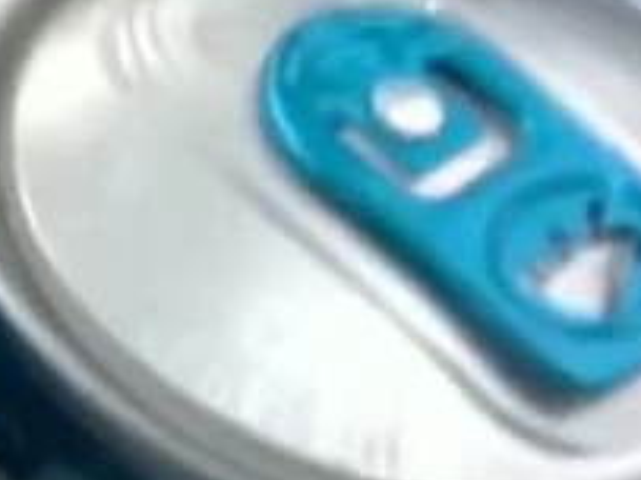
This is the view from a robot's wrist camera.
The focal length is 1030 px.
Question: How far is the surface at [579, 210] from where the picture was taken?
a) 27 cm b) 8 cm c) 12 cm d) 18 cm
Answer: b

Question: Estimate how far from the lens the surface at [323, 127] is.
a) 8 cm b) 12 cm
Answer: a

Question: How far is the surface at [592, 55] located from the surface at [323, 127]? In cm, please. Round it.
Answer: 3 cm

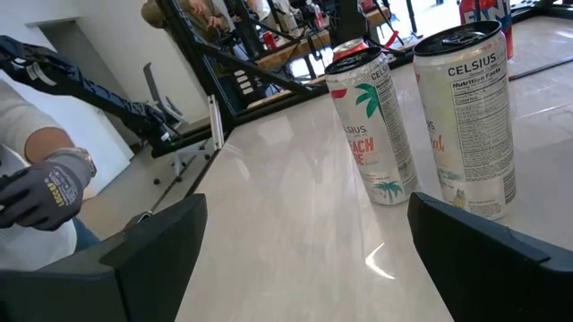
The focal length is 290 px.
Question: How far is the surface at [336, 274] from where the picture was taken?
a) 29 cm b) 127 cm c) 60 cm d) 269 cm
Answer: a

Question: Estimate how far from the lens the surface at [397, 116] is.
a) 17 cm b) 28 cm
Answer: b

Question: How far is the surface at [397, 116] located from the surface at [464, 108]?
a) 3 cm b) 5 cm c) 7 cm
Answer: c

